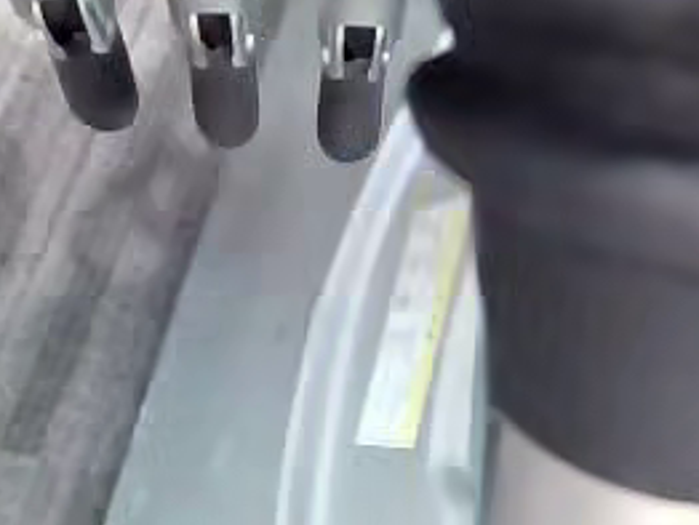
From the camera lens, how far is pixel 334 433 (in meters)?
0.225

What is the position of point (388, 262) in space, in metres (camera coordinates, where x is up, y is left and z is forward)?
(0.000, -0.011, 0.237)

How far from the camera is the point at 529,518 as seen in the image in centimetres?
7.0

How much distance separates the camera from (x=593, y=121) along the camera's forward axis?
0.055m

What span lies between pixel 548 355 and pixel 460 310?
0.495 feet

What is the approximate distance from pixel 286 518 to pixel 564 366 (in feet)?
0.567

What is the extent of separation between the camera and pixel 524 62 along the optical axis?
5.7cm

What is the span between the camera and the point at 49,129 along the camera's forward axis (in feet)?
1.553

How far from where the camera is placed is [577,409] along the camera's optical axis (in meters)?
0.064

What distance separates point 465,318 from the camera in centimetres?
21.1

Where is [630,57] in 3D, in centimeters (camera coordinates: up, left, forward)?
(1.3, -1.7, 5.2)

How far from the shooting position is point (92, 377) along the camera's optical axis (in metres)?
0.472

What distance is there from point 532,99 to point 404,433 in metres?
0.161

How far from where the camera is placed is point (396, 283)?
23.3cm

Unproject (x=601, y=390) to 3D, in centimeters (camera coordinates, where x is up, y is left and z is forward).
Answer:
(-1.0, -1.9, 6.2)
